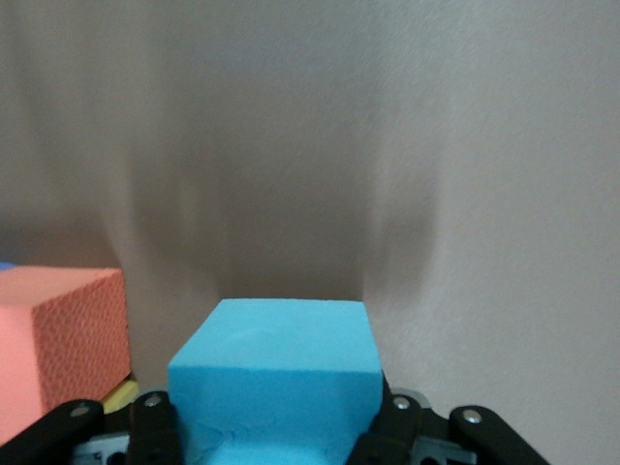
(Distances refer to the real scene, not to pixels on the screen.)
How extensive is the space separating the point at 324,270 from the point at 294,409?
0.276 ft

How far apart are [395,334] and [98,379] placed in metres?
0.145

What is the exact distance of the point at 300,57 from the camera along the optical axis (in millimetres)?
168

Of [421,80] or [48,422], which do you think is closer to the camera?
[48,422]

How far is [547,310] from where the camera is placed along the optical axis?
0.173m

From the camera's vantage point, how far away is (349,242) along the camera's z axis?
0.179 metres

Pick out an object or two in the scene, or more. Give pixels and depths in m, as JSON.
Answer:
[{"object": "orange block", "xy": [59, 349], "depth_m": 0.153}, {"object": "light blue block", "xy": [276, 372], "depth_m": 0.105}]

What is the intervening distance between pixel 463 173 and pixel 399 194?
2.9cm

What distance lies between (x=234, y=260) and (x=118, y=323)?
0.070 metres

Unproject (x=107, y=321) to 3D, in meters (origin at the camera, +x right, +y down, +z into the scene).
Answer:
(-0.101, 0.042, 0.183)

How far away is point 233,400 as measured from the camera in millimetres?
107

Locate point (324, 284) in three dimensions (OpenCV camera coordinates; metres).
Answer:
(0.005, 0.023, 0.184)

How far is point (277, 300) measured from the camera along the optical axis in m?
0.163

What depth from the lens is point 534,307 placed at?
17.3 cm

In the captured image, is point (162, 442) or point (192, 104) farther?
point (192, 104)

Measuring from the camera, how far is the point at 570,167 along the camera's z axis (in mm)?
162

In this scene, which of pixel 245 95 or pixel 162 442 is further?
pixel 245 95

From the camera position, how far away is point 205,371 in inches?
4.20
